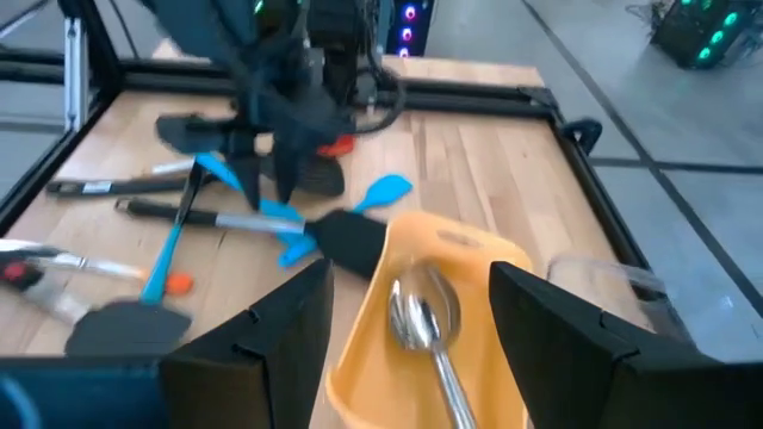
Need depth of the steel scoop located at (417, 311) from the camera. 36.1 cm
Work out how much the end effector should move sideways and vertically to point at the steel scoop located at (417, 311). right: 2.5 cm, down: 15.8 cm
